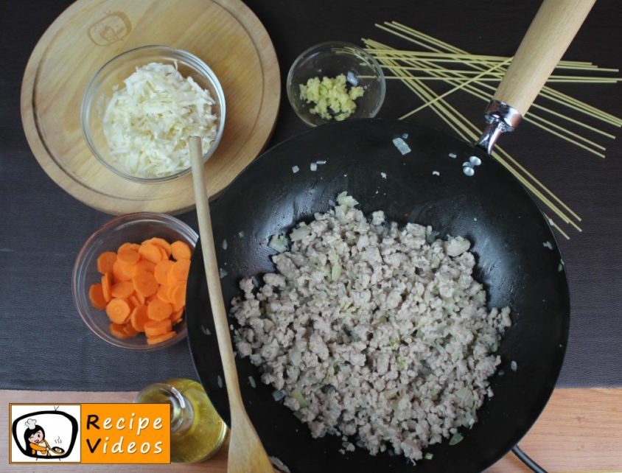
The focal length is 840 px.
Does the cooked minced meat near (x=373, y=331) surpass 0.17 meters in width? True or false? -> True.
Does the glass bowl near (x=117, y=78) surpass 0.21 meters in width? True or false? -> False.
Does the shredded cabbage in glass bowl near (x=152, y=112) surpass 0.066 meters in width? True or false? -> True.
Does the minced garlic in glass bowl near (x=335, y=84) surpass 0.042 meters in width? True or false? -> True.
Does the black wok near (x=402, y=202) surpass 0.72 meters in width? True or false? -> False.
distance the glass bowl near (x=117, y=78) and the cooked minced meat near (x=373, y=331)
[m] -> 0.344
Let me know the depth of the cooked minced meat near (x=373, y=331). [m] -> 0.708
